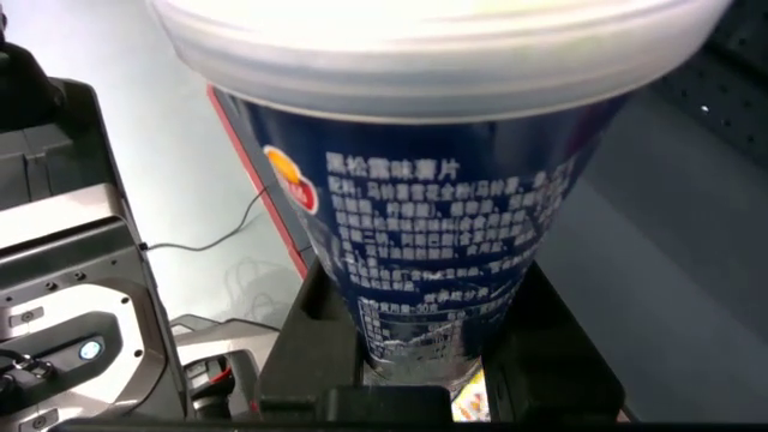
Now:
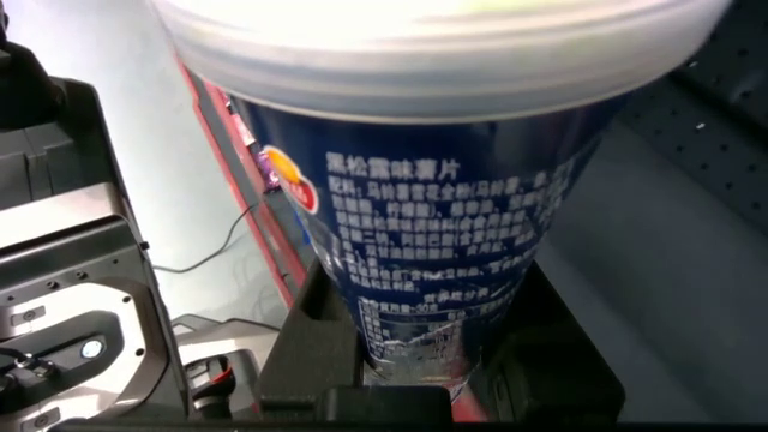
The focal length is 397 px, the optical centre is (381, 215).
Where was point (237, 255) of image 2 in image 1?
[251, 235]
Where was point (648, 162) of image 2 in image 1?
[674, 122]
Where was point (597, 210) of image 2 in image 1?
[629, 159]
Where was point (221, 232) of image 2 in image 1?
[236, 211]
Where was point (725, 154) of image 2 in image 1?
[747, 109]
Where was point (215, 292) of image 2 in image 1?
[229, 270]
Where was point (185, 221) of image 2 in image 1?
[200, 201]
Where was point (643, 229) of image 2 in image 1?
[672, 176]
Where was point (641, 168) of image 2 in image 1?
[667, 126]
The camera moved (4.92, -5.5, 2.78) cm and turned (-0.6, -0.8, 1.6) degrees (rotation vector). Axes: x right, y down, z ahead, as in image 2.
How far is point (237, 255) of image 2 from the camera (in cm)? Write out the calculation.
Same point in image 1: (251, 235)
Lens distortion: small
Without the rotation = (251, 235) rotated by (0.6, 0.8, -1.6) degrees = (258, 234)
Parallax in x = 258 - 237 = 21 px
Pixels from centre = 258 - 381 = -123 px
Depth = (focal length · move right - pixels from centre · move ahead) / parallax = (397 · 4.92 - (-123) · 2.78) / 21 = (1953.24 - (-341.94)) / 21 = 2295.18 / 21 = 109.3 cm
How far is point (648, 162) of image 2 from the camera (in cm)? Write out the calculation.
Same point in image 1: (674, 122)
Lens distortion: small
Without the rotation = (674, 122) rotated by (0.6, 0.8, -1.6) degrees = (681, 108)
Parallax in y = 108 - 162 = -54 px
Pixels from centre = 108 - 215 = -107 px
Depth = (focal length · move down - pixels from centre · move ahead) / parallax = (397 · (-5.5) - (-107) · 2.78) / (-54) = (-2183.5 - (-297.46)) / (-54) = -1886.04 / (-54) = 34.9 cm
